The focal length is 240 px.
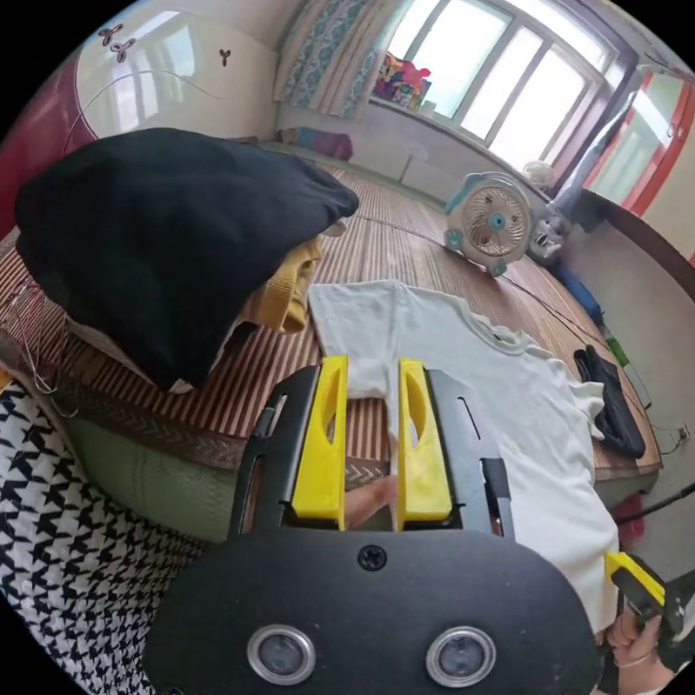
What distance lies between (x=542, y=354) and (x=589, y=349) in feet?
0.907

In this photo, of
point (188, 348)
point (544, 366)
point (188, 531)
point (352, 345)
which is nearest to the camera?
point (188, 348)

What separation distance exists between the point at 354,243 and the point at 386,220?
281 mm

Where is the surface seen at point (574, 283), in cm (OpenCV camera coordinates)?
(152.8, -49.6, 119.5)

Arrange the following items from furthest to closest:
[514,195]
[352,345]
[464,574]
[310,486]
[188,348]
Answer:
[514,195] > [352,345] > [188,348] > [310,486] > [464,574]

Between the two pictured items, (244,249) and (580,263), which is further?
(580,263)

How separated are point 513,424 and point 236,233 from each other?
44.1 centimetres

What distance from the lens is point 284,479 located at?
67 millimetres

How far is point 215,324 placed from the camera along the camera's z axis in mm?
153

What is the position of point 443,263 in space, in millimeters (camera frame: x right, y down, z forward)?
(257, -235, 624)

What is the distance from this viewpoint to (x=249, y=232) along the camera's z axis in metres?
0.169

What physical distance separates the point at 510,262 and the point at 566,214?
49.25 inches

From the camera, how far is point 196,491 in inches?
7.26

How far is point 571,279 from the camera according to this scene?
1216 millimetres

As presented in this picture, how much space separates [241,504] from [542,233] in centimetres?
206.8

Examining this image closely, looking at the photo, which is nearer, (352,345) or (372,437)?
(372,437)

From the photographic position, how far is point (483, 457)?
68 mm

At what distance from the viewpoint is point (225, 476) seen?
7.79 inches

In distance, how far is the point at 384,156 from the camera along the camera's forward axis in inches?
52.46

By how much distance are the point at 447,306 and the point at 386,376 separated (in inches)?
9.87

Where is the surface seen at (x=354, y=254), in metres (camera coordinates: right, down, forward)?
(0.012, -0.196, 0.499)

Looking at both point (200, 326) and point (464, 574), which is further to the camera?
point (200, 326)

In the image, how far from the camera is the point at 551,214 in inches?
48.60
